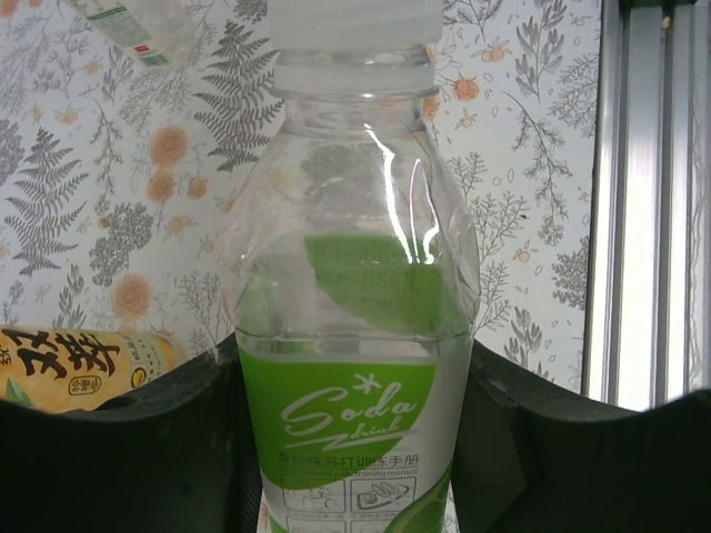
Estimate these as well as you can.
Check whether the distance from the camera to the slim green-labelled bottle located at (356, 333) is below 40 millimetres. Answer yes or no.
no
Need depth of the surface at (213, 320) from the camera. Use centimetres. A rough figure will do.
Looks like 37 centimetres.
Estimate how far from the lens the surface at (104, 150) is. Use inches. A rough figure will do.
17 inches, roughly.
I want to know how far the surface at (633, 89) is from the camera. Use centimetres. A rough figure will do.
Estimated at 33 centimetres.
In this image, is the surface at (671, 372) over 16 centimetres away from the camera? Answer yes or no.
yes
